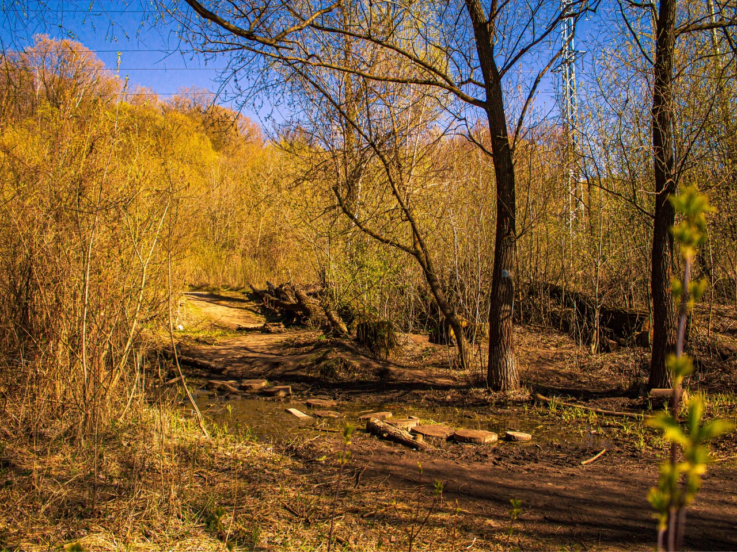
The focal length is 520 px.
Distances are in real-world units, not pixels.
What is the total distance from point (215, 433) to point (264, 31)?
4.19 meters

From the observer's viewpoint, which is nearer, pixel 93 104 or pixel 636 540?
pixel 636 540

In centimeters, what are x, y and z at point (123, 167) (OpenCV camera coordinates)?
(-242, -108, 516)

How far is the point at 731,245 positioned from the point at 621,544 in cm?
713

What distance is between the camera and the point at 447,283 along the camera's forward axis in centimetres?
950

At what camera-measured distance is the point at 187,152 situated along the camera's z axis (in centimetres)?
1626

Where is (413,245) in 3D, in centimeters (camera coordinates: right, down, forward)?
(79, -54, 903)

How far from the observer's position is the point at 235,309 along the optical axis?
16.3 metres

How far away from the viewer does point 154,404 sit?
409 cm

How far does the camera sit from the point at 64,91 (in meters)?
5.61

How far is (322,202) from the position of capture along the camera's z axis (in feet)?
35.4

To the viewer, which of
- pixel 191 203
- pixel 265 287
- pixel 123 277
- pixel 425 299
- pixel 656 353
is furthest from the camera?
pixel 265 287

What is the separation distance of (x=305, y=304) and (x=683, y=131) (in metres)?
8.78

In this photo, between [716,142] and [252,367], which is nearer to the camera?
[716,142]

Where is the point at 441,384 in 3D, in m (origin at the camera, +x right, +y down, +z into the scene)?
(1.14, 1.68, 7.97)

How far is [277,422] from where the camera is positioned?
6057 mm

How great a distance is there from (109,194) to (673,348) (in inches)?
262

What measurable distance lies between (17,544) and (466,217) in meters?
7.66

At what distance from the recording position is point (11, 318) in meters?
5.08

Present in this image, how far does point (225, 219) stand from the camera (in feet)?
79.8

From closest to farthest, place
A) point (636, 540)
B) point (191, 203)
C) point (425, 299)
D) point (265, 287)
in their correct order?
point (636, 540) < point (191, 203) < point (425, 299) < point (265, 287)

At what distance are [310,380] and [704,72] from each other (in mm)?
7800

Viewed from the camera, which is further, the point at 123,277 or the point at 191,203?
the point at 191,203
